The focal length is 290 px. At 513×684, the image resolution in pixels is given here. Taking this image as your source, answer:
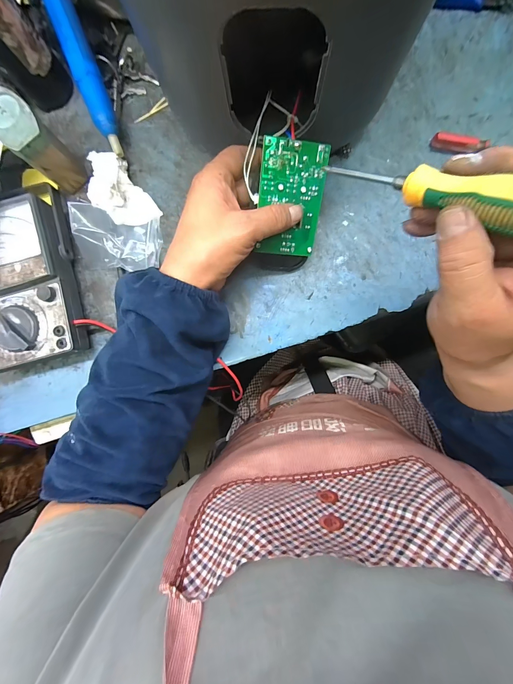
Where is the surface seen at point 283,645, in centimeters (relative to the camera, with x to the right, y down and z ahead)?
(1.5, 16.4, 15.5)

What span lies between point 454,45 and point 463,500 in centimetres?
45.9

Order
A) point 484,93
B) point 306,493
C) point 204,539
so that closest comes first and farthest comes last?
1. point 204,539
2. point 306,493
3. point 484,93

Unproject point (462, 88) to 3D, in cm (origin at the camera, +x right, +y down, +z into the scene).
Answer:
(22.6, -27.7, 31.4)

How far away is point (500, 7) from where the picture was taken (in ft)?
1.02

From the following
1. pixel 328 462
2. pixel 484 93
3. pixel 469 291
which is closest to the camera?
pixel 469 291

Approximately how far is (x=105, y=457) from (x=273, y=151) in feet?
1.01

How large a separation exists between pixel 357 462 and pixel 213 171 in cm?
28.5

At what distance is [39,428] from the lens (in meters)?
0.36

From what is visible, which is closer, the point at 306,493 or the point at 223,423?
the point at 306,493

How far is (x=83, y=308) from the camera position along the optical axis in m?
0.33

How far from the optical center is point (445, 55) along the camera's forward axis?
314 mm

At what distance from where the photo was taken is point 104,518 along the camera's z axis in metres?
0.25

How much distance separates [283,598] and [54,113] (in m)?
0.52

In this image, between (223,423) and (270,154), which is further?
(223,423)

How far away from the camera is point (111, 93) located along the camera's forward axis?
32.0 cm

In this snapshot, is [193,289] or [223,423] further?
[223,423]

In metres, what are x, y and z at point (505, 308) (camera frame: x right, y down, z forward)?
(0.142, -0.019, 0.163)

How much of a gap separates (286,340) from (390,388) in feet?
0.95

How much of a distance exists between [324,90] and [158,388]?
26.9 centimetres

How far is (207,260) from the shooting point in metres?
0.23

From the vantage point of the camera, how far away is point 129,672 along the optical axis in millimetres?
150

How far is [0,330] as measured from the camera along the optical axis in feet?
0.96
